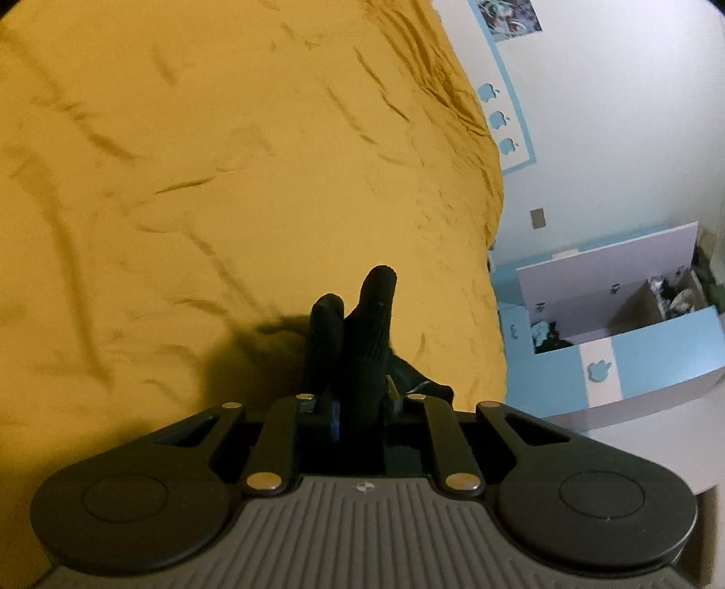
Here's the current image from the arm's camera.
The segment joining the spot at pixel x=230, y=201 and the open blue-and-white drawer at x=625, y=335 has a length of 2.270 m.
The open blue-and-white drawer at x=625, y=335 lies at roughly 1.685 m from the camera.
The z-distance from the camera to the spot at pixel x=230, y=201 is 0.215 m.
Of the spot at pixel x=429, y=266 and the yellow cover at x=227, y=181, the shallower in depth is the yellow cover at x=227, y=181.
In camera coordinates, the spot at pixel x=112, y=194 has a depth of 0.132 m.
